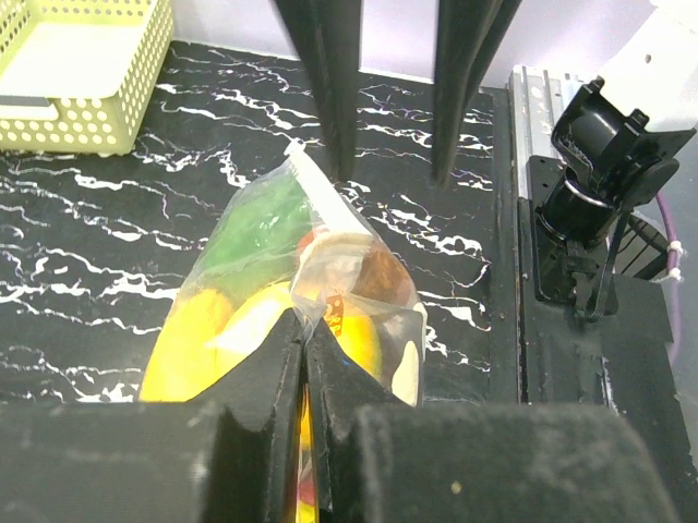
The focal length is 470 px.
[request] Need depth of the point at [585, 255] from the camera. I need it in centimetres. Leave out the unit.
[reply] 46.3
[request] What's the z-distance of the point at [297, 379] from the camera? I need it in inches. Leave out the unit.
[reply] 3.6
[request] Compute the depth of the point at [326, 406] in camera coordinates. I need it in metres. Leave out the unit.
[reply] 0.075
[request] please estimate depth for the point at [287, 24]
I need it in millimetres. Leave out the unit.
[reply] 132
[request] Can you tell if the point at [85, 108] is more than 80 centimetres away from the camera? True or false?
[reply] false
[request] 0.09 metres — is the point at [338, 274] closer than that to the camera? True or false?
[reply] false
